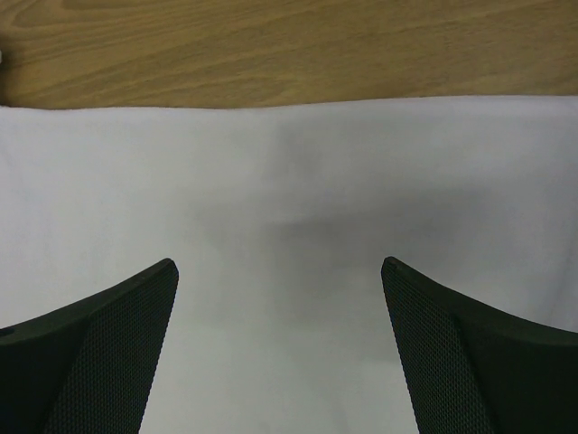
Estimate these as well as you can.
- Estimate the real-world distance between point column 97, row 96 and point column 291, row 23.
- approx 5 inches
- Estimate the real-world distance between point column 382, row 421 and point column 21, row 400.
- approx 7 inches
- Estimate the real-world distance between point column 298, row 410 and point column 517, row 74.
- approx 8 inches
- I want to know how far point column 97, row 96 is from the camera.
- That's 9 inches.
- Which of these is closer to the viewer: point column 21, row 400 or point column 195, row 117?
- That's point column 21, row 400.
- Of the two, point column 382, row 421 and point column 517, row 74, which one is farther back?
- Point column 382, row 421, it's more distant.
